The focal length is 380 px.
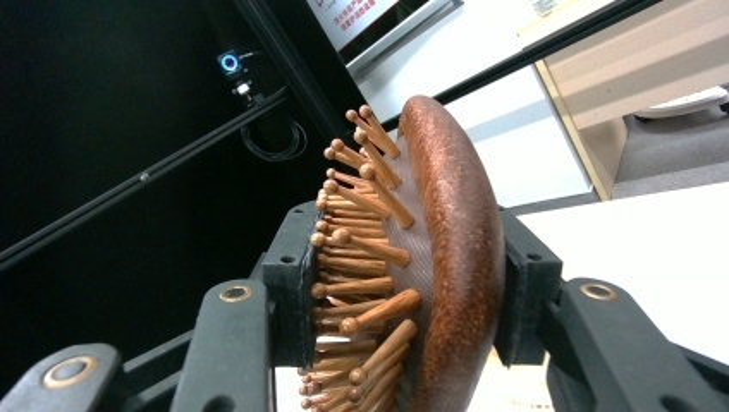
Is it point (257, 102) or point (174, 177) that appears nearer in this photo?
point (174, 177)

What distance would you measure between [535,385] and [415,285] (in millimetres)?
220

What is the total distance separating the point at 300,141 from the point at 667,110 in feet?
5.045

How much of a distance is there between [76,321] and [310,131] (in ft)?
3.457

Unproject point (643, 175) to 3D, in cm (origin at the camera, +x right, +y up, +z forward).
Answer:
(107.9, 11.4, 142.6)

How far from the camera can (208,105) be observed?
1.406 meters

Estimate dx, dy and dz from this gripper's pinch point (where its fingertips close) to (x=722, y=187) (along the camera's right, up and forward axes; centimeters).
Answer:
(34.2, 2.4, 25.1)

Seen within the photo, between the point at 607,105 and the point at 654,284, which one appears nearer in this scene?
the point at 654,284

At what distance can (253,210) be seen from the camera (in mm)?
1475

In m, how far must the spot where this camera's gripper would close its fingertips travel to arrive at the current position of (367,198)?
0.016

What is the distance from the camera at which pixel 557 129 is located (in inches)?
52.87

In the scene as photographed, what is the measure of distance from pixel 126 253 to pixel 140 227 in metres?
0.091

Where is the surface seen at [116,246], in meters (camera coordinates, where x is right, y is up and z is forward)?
(-0.782, -0.129, 1.174)

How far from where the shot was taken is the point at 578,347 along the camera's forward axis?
67mm

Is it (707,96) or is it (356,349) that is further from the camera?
(707,96)

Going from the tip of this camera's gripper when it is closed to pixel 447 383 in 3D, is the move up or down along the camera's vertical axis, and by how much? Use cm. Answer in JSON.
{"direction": "down", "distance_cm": 2.7}

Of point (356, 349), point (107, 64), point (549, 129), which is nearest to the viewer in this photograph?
point (356, 349)

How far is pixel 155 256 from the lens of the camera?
1245mm

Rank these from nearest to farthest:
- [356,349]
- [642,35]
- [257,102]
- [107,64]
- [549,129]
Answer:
1. [356,349]
2. [642,35]
3. [107,64]
4. [549,129]
5. [257,102]

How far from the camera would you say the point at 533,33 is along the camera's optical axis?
1187 mm

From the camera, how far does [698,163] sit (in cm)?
131.5

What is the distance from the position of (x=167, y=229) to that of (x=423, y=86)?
1104 millimetres

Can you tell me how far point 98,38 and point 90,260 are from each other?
2.324 feet

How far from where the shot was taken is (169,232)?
50.35 inches

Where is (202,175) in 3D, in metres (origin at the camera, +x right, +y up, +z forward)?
(-0.591, 0.109, 1.365)

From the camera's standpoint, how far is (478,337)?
0.223 feet

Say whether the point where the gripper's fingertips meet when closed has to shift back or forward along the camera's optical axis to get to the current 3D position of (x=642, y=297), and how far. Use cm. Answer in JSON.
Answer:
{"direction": "forward", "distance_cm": 17.9}
